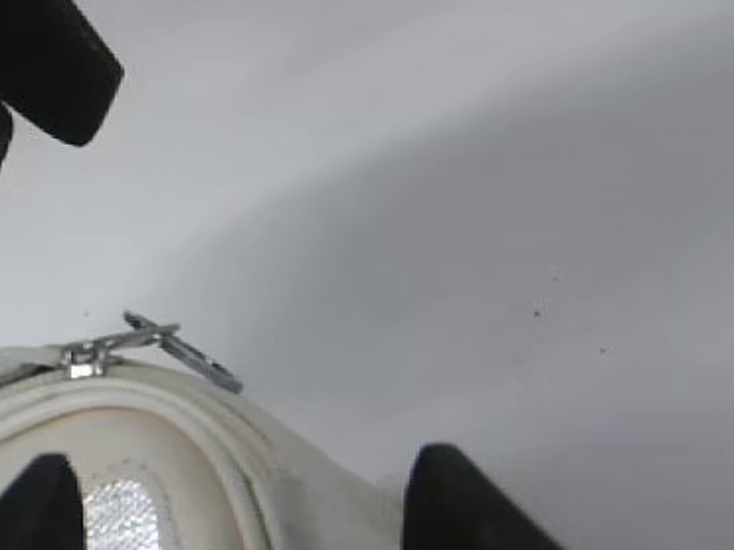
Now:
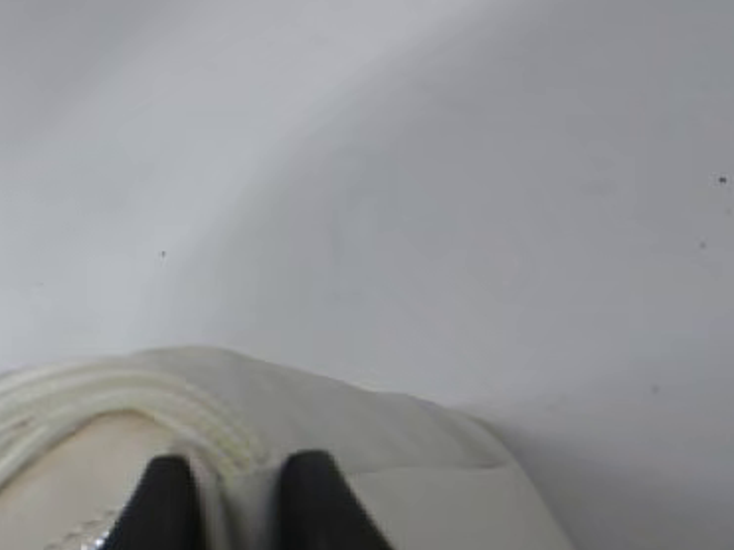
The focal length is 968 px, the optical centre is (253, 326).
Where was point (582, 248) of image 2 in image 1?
[453, 355]
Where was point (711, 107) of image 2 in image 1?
[561, 262]
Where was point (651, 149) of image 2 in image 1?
[514, 286]
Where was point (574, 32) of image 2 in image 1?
[467, 188]
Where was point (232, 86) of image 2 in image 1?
[190, 183]
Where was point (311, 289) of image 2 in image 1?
[232, 360]
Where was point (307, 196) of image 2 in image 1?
[240, 283]
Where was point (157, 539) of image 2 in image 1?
on the gripper
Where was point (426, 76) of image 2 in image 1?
[350, 202]
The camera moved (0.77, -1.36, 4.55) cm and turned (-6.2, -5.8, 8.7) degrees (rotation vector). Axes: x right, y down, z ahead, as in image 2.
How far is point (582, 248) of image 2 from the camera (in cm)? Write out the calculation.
Match in image 1: (453, 355)
Lens distortion: small
With the camera's turn undone = (453, 355) rotated by (6.2, 5.8, -8.7) degrees = (553, 211)
Shift in y = 211 - 248 = -37 px
Pixels from centre = 211 - 326 = -115 px
Depth = (focal length * move down - pixels from centre * move ahead) / shift = (968 * (-1.36) - (-115) * 4.55) / (-37) = (-1316.48 - (-523.25)) / (-37) = -793.23 / (-37) = 21.4 cm
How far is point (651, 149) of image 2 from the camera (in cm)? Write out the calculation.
Match in image 1: (514, 286)
Lens distortion: small
With the camera's turn undone = (514, 286) rotated by (6.2, 5.8, -8.7) degrees = (609, 129)
Shift in x = 609 - 651 = -42 px
Pixels from centre = 609 - 253 = 356 px
Depth = (focal length * move right - pixels from centre * move ahead) / shift = (968 * 0.77 - 356 * 4.55) / (-42) = (745.36 - 1619.8) / (-42) = -874.44 / (-42) = 20.8 cm
